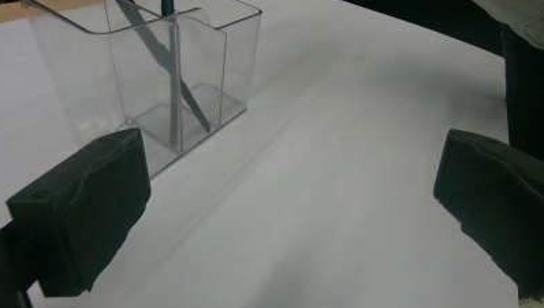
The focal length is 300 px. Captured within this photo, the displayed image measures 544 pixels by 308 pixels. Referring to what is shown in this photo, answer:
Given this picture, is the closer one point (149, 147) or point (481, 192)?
point (481, 192)

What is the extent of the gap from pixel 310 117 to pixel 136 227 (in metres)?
0.176

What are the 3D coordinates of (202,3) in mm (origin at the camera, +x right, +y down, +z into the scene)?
(-53, -117, 229)

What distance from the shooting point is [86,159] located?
0.066 m

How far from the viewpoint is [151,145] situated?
0.180 metres

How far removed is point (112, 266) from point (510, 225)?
167mm

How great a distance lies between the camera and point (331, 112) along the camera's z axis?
28.9 cm

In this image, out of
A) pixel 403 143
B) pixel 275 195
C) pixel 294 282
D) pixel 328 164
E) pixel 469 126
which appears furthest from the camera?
pixel 469 126

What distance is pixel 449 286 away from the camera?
0.574 ft

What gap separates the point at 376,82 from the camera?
1.152 feet

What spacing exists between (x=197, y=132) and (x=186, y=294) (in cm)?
11.0

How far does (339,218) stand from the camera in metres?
0.199

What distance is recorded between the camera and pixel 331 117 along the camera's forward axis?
0.284 meters

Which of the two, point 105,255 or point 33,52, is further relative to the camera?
point 33,52

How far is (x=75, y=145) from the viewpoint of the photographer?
0.208 meters

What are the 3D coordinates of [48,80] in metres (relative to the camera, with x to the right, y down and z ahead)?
(-0.194, -0.064, 0.255)

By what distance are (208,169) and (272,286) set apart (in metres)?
0.092

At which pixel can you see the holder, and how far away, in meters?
[152,75], 0.153 meters
